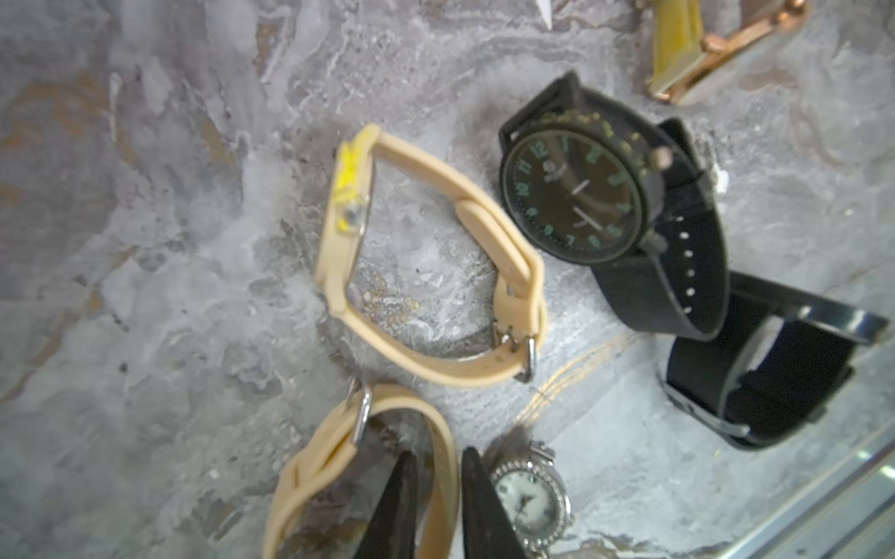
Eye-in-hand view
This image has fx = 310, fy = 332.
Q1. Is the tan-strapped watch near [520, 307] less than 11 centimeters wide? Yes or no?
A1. yes

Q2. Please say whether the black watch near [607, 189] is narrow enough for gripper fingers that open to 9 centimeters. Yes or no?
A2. yes

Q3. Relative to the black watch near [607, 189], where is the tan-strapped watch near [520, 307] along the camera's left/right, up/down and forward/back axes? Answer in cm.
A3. left by 1.6 centimeters, then down by 2.6 centimeters, then forward by 1.6 centimeters

